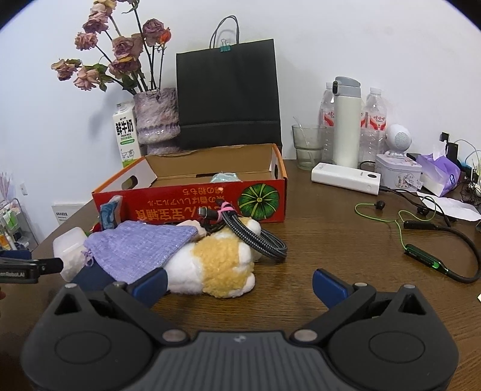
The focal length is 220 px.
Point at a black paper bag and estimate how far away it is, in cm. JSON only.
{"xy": [228, 93], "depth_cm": 47.6}
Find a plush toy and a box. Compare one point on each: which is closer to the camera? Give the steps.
Plush toy: at (216, 265), depth ≈ 19.3 cm
Box: at (161, 189), depth ≈ 31.4 cm
Comparison: 19.3 < 31.4
Closer: plush toy
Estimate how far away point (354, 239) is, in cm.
28.4
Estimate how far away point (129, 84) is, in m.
0.473
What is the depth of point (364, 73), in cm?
45.9
